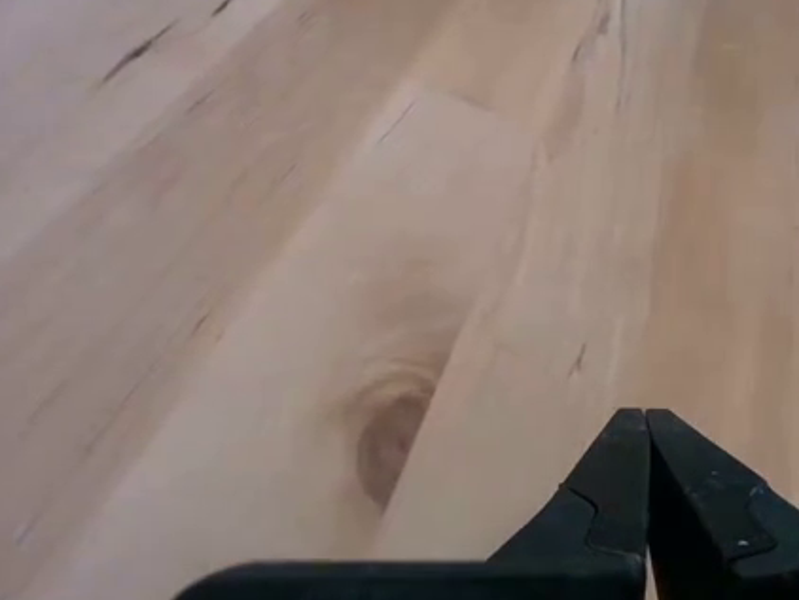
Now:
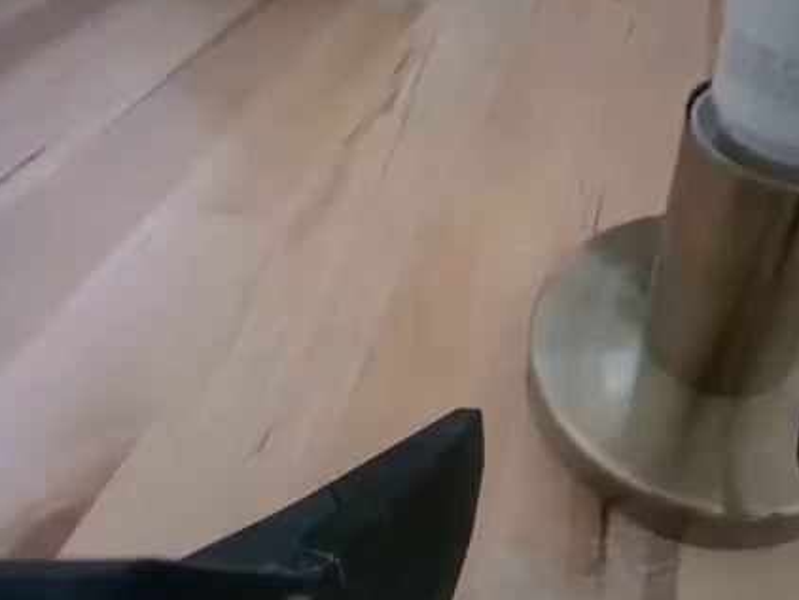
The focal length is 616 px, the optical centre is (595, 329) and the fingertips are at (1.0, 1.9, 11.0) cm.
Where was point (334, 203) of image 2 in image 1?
[579, 120]
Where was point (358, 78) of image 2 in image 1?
out of view
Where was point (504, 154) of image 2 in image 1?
[724, 110]
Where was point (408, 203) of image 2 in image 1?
[648, 138]
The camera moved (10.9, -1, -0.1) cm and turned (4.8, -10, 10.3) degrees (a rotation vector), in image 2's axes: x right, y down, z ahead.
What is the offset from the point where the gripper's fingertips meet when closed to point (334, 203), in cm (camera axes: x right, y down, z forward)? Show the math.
Match in image 1: (579, 120)
Lens distortion: small
Corrected for the turn = (579, 120) rotated by (-4.8, 10, -10.3) degrees = (654, 171)
Disparity in x = 654 − 334 = 320 px
Pixels from centre = 654 − 595 = 59 px
Depth = (focal length × move right − pixels from centre × move ahead) / disparity = (616 × 10.9 − 59 × (-0.1)) / 320 = (6714.4 − (-5.9)) / 320 = 6720.3 / 320 = 21.0 cm
Right of the camera = (x − centre x) × depth / focal length = (334 − 595) × 21.0 / 616 = -8.9 cm
Down from the camera = (y − centre y) × depth / focal length = (203 − 329) × 21.0 / 616 = -4.3 cm
From the fingertips = (right, down, depth) − fingertips = (-8.9, -4.3, 21.0) − (1.0, 1.9, 11.0) = (-9.9, -6.2, 10.0) cm
Is that point where the fingertips would close? no
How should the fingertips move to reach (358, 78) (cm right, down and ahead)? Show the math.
Match in image 1: out of view, so can't triangulate
Depth by eye ≈ 25.7 cm
Right of the camera ≈ -10.0 cm
Down from the camera ≈ -10.6 cm
From the fingertips = (right, down, depth) − fingertips = (-10.0, -10.6, 25.7) − (1.0, 1.9, 11.0) = (-11.0, -12.5, 14.7) cm
Is that point where the fingertips would close? no
